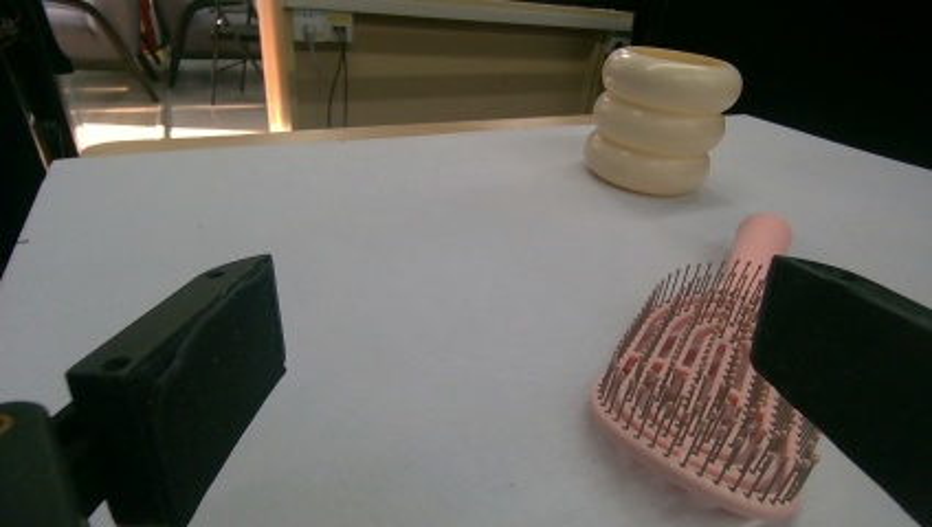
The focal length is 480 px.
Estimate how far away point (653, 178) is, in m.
0.372
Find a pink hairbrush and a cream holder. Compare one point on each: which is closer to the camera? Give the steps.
Pink hairbrush: pixel (686, 405), depth ≈ 17.1 cm
Cream holder: pixel (671, 88), depth ≈ 33.7 cm
Comparison: 17.1 < 33.7
Answer: pink hairbrush
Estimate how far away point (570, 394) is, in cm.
19.8
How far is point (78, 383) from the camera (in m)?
0.054
